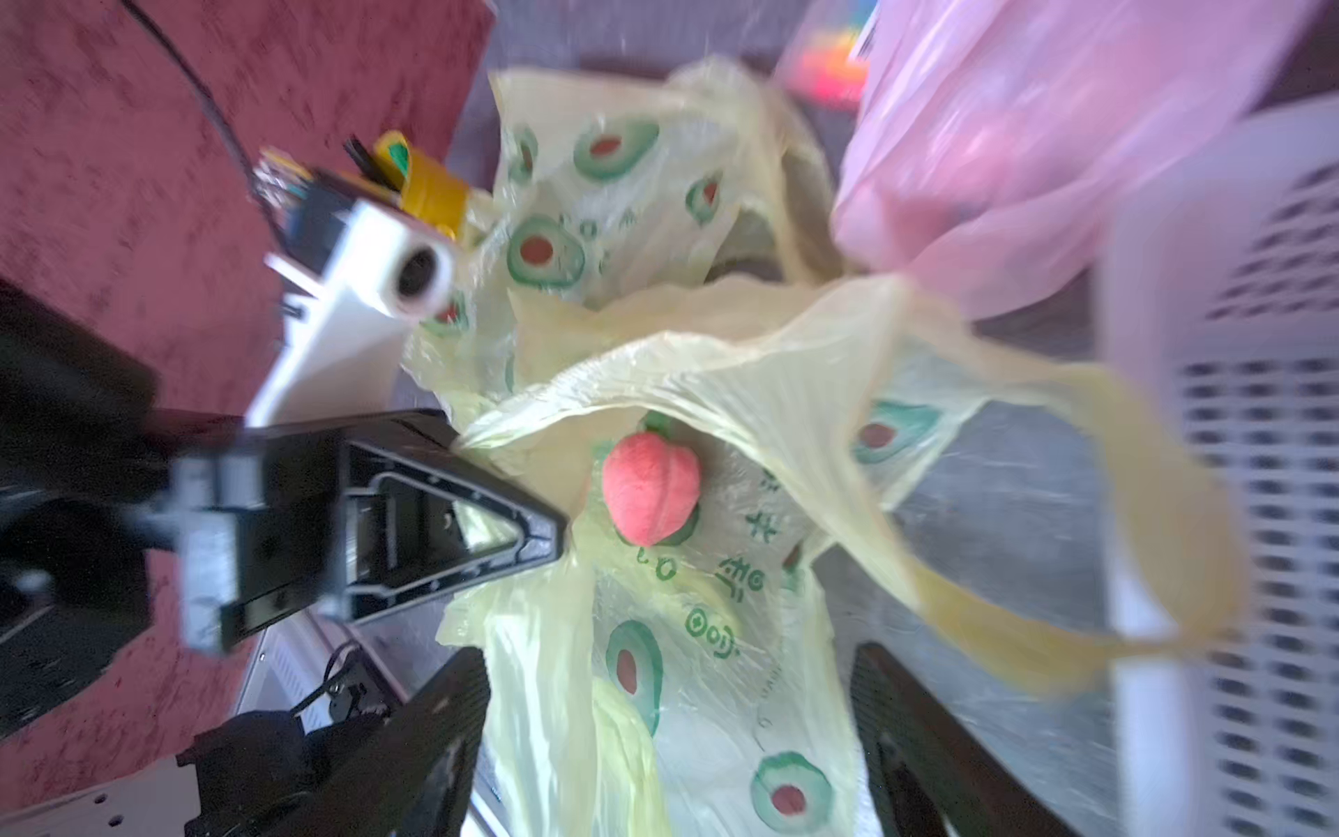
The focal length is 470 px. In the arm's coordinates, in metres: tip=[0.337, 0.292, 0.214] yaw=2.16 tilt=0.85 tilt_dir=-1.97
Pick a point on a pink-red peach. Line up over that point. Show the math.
Pink-red peach: pixel (649, 487)
Spot straight below the gripper: (860, 579)
Gap right in the image ≈ -0.095 m
Gap up in the image ≈ 0.047 m
Image right, in the arm's axes = (cos(yaw), sin(yaw)) = (cos(2.16), sin(2.16)) = (-0.556, 0.831)
Image up, in the arm's axes = (-sin(yaw), cos(yaw)) = (-0.831, -0.556)
Move = gap right · image right + gap up · image up = -0.095 · (-0.556, 0.831) + 0.047 · (-0.831, -0.556) = (0.014, -0.105) m
New position = tip + move = (0.337, 0.292) + (0.014, -0.105) = (0.351, 0.187) m
Distance to move = √(0.014² + (-0.105)²) = 0.106 m
Lined up to begin with (within 0.02 m)? 0.106 ≥ 0.02, so no
